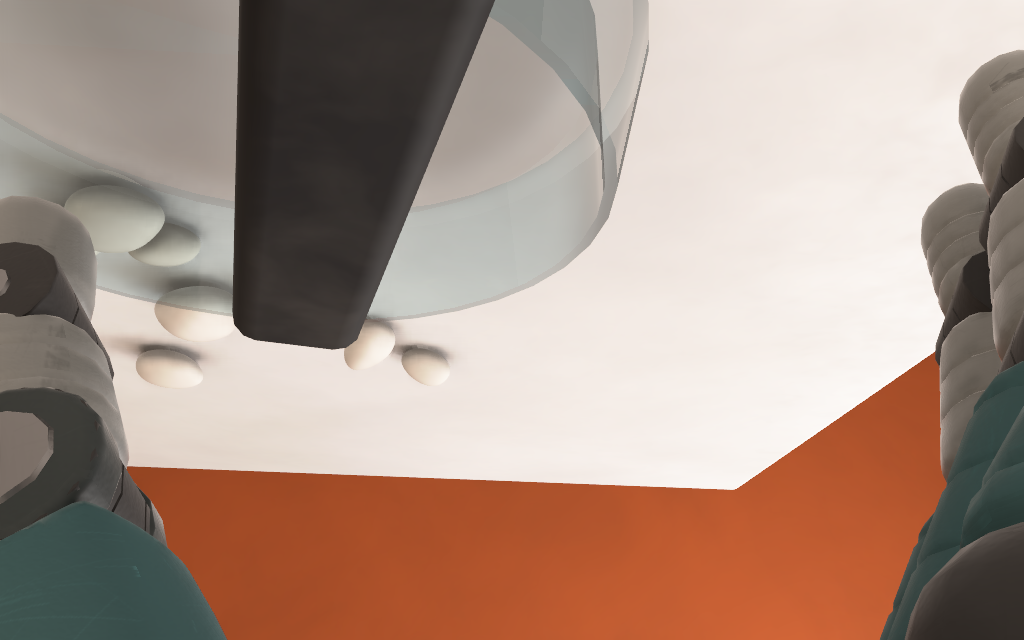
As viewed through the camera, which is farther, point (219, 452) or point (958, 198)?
point (219, 452)

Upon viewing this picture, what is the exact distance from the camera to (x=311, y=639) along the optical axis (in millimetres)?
1888

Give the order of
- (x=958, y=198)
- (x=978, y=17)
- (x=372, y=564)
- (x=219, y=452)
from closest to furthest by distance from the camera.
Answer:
(x=958, y=198) < (x=978, y=17) < (x=219, y=452) < (x=372, y=564)

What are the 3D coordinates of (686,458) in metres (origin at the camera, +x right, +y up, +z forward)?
(0.173, -0.138, 0.902)

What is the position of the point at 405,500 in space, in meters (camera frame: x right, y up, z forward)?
(-0.235, -0.398, 2.000)

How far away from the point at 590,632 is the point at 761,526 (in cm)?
44.8

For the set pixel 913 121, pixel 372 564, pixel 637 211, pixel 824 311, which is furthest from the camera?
pixel 372 564

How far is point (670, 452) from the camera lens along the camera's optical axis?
0.88 metres

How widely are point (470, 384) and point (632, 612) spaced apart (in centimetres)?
139.9

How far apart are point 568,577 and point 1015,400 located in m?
1.95

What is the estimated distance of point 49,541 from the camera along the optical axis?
0.288 feet

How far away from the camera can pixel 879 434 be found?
210.3 centimetres

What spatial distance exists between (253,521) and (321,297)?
179.0 centimetres

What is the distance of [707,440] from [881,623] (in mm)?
1386

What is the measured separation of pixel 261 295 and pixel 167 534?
1.83 m

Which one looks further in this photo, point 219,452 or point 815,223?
point 219,452

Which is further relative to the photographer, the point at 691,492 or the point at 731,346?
the point at 691,492

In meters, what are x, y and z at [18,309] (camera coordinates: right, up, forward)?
(-0.063, 0.001, 0.117)

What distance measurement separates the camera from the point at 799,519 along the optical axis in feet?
6.64

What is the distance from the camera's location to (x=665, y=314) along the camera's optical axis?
1.799ft

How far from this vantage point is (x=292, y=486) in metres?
2.00

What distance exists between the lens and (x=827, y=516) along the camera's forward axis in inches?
79.86

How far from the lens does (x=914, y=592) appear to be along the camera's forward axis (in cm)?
7.5
